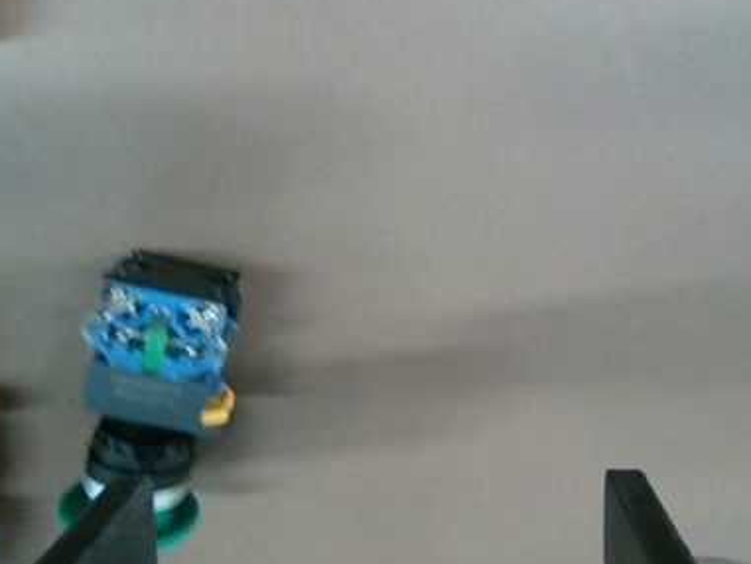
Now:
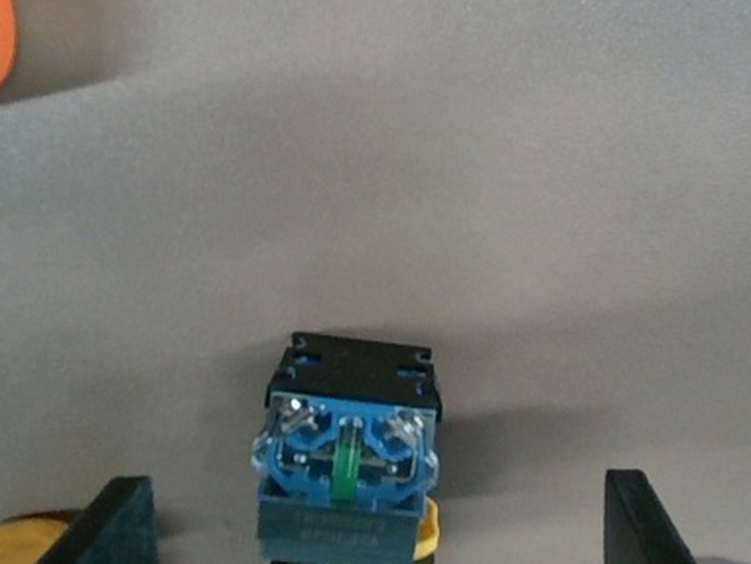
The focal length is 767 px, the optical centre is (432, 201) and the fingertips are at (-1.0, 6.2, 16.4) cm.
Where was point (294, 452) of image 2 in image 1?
[116, 330]
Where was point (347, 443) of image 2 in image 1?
[157, 326]
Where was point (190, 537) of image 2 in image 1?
[40, 410]
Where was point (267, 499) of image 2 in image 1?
[92, 364]
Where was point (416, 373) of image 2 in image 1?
[222, 285]
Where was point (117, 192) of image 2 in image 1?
[5, 125]
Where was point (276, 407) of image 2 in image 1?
[106, 294]
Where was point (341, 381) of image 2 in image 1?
[158, 279]
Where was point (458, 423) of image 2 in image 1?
[258, 334]
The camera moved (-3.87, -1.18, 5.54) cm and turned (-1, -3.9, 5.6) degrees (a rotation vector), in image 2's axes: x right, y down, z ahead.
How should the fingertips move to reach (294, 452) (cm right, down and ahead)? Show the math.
In image 1: (116, 330)
Lens distortion: small
Without the rotation = (116, 330) rotated by (1, 3.9, -5.6) degrees = (189, 340)
Shift in y = 340 - 452 = -112 px
Pixels from centre = 340 - 201 = 139 px
Depth = (focal length * move down - pixels from centre * move ahead) / shift = (767 * (-1.18) - 139 * 5.54) / (-112) = (-905.06 - 770.06) / (-112) = -1675.12 / (-112) = 15.0 cm
Right of the camera = (x - centre x) * depth / focal length = (294 - 432) * 15.0 / 767 = -2.7 cm
Down from the camera = (y - centre y) * depth / focal length = (452 - 201) * 15.0 / 767 = 4.9 cm
Offset = (right, down, depth) - fingertips = (-2.7, 4.9, 15.0) - (-1.0, 6.2, 16.4) = (-1.7, -1.3, -1.4) cm
Is that point where the fingertips would close? maybe
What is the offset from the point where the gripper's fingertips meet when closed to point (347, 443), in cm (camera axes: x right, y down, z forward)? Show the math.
In image 1: (157, 326)
Lens distortion: small
Without the rotation = (157, 326) rotated by (1, 3.9, -5.6) degrees = (228, 333)
Shift in x = 228 - 347 = -119 px
Pixels from centre = 228 - 432 = -204 px
Depth = (focal length * move right - pixels from centre * move ahead) / shift = (767 * (-3.87) - (-204) * 5.54) / (-119) = (-2968.29 - (-1130.16)) / (-119) = -1838.13 / (-119) = 15.4 cm
Right of the camera = (x - centre x) * depth / focal length = (347 - 432) * 15.4 / 767 = -1.7 cm
Down from the camera = (y - centre y) * depth / focal length = (443 - 201) * 15.4 / 767 = 4.9 cm
Offset = (right, down, depth) - fingertips = (-1.7, 4.9, 15.4) - (-1.0, 6.2, 16.4) = (-0.7, -1.3, -1.0) cm
Is that point where the fingertips would close? maybe
